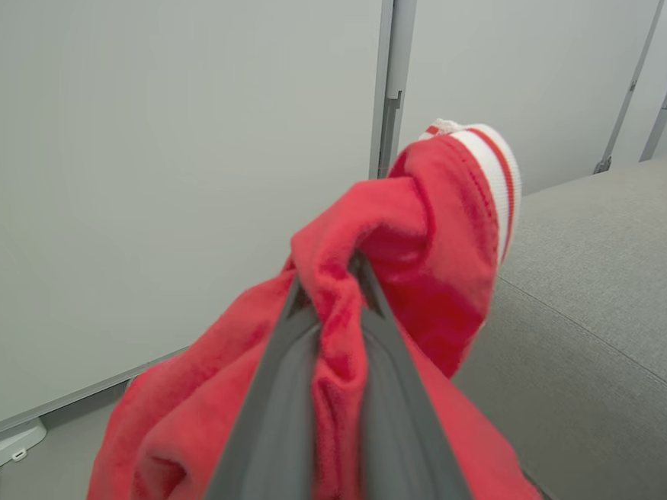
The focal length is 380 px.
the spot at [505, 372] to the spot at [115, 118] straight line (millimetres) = 596
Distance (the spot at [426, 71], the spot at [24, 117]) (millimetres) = 652
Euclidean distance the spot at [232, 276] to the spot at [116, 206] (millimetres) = 233
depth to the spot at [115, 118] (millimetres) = 478
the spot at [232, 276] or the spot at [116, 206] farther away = spot at [232, 276]
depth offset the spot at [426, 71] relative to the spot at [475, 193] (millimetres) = 612
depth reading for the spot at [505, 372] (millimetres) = 465
